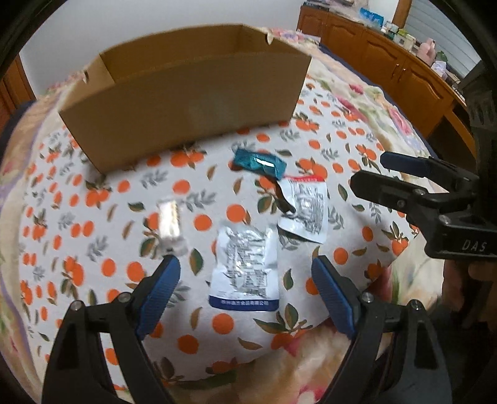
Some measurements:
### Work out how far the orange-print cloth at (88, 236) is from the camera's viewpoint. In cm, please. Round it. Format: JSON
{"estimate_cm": 17}

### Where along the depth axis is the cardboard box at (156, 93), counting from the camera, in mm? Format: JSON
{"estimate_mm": 153}

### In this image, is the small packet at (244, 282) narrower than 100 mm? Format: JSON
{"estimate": true}

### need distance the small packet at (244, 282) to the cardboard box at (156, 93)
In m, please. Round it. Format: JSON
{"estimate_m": 0.20}

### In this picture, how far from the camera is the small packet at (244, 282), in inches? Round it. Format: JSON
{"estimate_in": 6}

